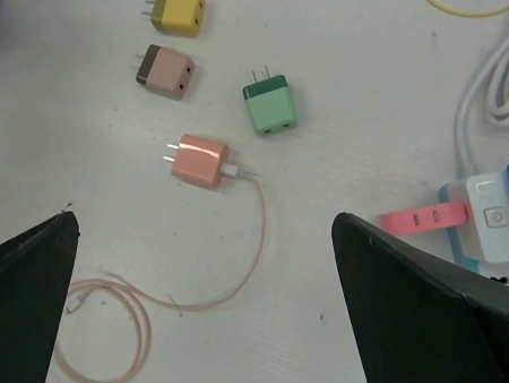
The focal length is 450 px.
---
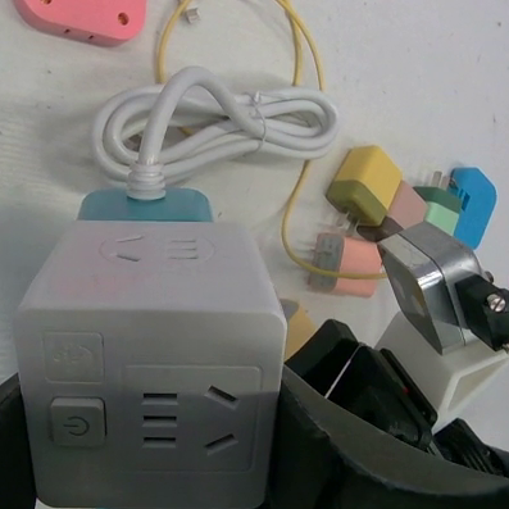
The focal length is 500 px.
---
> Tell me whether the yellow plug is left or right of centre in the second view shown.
right
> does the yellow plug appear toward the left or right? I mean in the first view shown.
left
